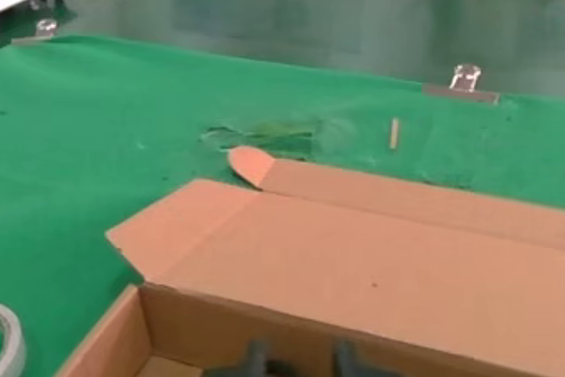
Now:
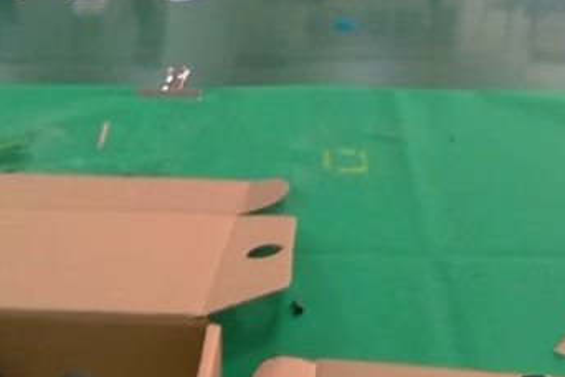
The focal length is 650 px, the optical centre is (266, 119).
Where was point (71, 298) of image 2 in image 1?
[424, 330]
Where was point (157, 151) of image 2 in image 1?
[458, 159]
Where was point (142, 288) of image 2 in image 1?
[502, 333]
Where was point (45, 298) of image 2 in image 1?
[393, 324]
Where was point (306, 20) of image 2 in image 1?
[534, 23]
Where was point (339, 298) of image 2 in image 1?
out of view
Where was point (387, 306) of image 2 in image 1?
out of view
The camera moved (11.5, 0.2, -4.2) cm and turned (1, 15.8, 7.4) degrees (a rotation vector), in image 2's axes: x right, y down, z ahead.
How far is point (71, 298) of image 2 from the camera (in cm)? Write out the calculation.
In image 1: (424, 330)
Lens distortion: small
Corrected for the turn = (424, 330) rotated by (-1, -15.8, -7.4) degrees = (268, 325)
Parallax in x = 268 − 71 = 197 px
Pixels from centre = 268 − 266 = 2 px
Depth = (focal length × move right − pixels from centre × move ahead) ÷ parallax = (650 × 11.5 − 2 × (-4.2)) ÷ 197 = (7475 − (-8.4)) ÷ 197 = 7483.4 ÷ 197 = 38.0 cm
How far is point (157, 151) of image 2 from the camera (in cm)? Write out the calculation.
In image 1: (458, 159)
Lens distortion: small
Corrected for the turn = (458, 159) rotated by (-1, -15.8, -7.4) degrees = (278, 156)
Parallax in x = 278 − 157 = 121 px
Pixels from centre = 278 − 266 = 12 px
Depth = (focal length × move right − pixels from centre × move ahead) ÷ parallax = (650 × 11.5 − 12 × (-4.2)) ÷ 121 = (7475 − (-50.4)) ÷ 121 = 7525.4 ÷ 121 = 62.2 cm
